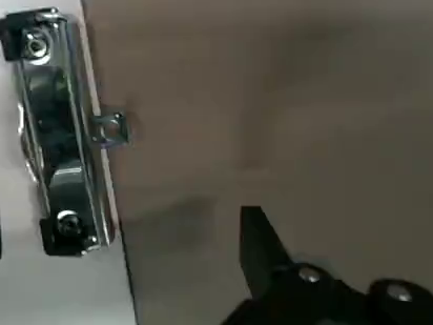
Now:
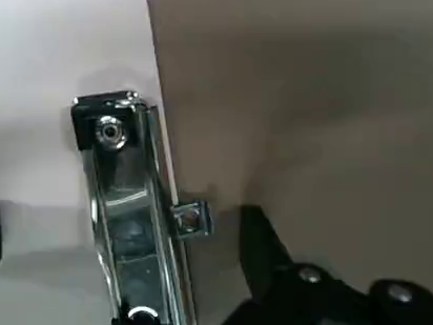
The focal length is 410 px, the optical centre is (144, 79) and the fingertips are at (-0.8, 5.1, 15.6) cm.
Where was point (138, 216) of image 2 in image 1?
[59, 113]
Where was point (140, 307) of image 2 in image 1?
[66, 211]
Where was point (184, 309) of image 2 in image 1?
[104, 214]
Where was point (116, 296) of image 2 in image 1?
[44, 199]
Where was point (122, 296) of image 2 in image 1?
[51, 202]
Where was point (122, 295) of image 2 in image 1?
[51, 201]
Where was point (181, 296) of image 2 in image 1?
[102, 200]
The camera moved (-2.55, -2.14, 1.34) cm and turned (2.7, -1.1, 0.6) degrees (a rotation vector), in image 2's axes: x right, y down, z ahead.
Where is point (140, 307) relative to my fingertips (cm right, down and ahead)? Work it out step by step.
Match in image 1: (66, 211)
Lens distortion: small
Corrected for the turn = (66, 211) rotated by (-2.7, 1.1, -0.6) degrees = (74, 233)
Shift in y = 233 - 307 = -74 px
Pixels from centre = 233 - 79 = 154 px
Depth = (focal length * move down - pixels from centre * move ahead) / shift = (410 * (-2.14) - 154 * 1.34) / (-74) = (-877.4 - 206.36) / (-74) = -1083.76 / (-74) = 14.6 cm
Right of the camera = (x - centre x) * depth / focal length = (140 - 144) * 14.6 / 410 = -0.1 cm
Down from the camera = (y - centre y) * depth / focal length = (307 - 79) * 14.6 / 410 = 8.1 cm
Offset = (right, down, depth) - fingertips = (-0.1, 8.1, 14.6) - (-0.8, 5.1, 15.6) = (0.7, 3.0, -1.0) cm
Would closing now pinch that exact spot? no
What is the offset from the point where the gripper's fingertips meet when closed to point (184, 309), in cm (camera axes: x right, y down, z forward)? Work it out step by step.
Match in image 1: (104, 214)
Lens distortion: small
Corrected for the turn = (104, 214) rotated by (-2.7, 1.1, -0.6) degrees = (113, 236)
Shift in y = 236 - 309 = -73 px
Pixels from centre = 236 - 79 = 157 px
Depth = (focal length * move down - pixels from centre * move ahead) / shift = (410 * (-2.14) - 157 * 1.34) / (-73) = (-877.4 - 210.38) / (-73) = -1087.78 / (-73) = 14.9 cm
Right of the camera = (x - centre x) * depth / focal length = (184 - 144) * 14.9 / 410 = 1.5 cm
Down from the camera = (y - centre y) * depth / focal length = (309 - 79) * 14.9 / 410 = 8.4 cm
Offset = (right, down, depth) - fingertips = (1.5, 8.4, 14.9) - (-0.8, 5.1, 15.6) = (2.3, 3.3, -0.7) cm
Would closing now pinch that exact spot? no
